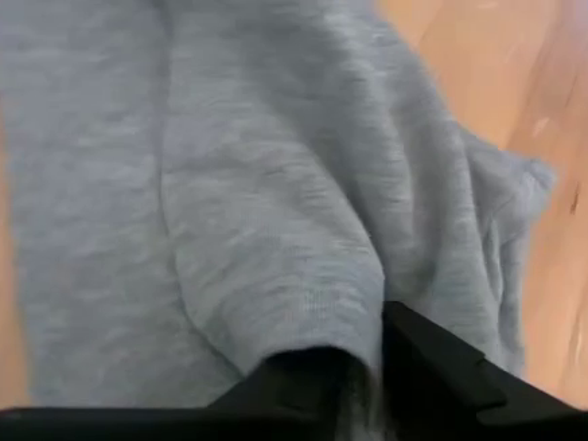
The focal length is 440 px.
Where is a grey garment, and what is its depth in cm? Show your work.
Position in the image: (257, 188)
Endpoints: (16, 239), (526, 239)
Apparent size = 526 − 16 = 510 px
Actual size ≈ 13.5 cm
Distance from the camera = focal length × actual size ÷ apparent size = 440 × 13.5 ÷ 510 = 11.6 cm
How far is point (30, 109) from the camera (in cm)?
10.4
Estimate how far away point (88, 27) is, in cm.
11.4
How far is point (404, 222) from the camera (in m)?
0.117
